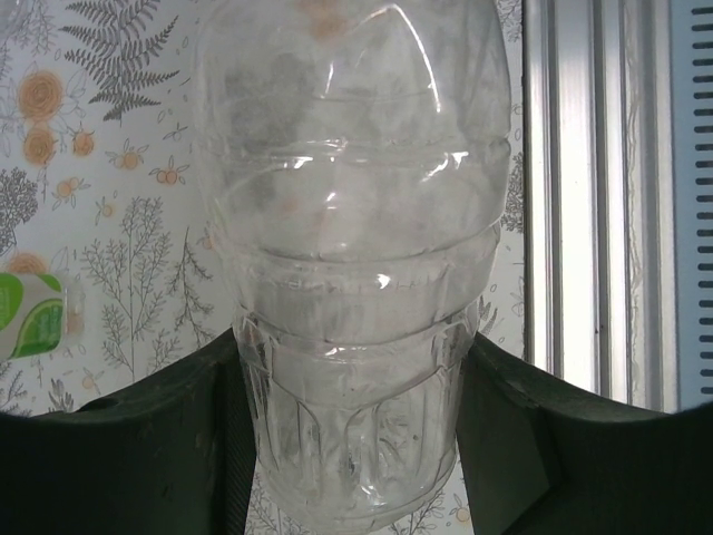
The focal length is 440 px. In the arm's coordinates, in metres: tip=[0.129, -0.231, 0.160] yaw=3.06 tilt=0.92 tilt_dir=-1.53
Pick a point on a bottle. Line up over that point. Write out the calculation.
Bottle: at (351, 223)
Going straight down, the gripper lands at: (355, 323)
Gap right in the picture ≈ 0.009 m
Gap up in the picture ≈ 0.025 m
Picture right, in the arm's axes = (cos(yaw), sin(yaw)) = (cos(3.06), sin(3.06)) = (-0.997, 0.082)
Picture up, in the arm's axes = (-sin(yaw), cos(yaw)) = (-0.082, -0.997)
Move = gap right * picture right + gap up * picture up = 0.009 * (-0.997, 0.082) + 0.025 * (-0.082, -0.997) = (-0.011, -0.024) m
Goal = tip + move = (0.129, -0.231) + (-0.011, -0.024) = (0.118, -0.255) m
Length of the move = sqrt((-0.011)^2 + (-0.024)^2) = 0.026 m
Lined up to begin with (within 0.02 m)? 0.026 >= 0.02, so no
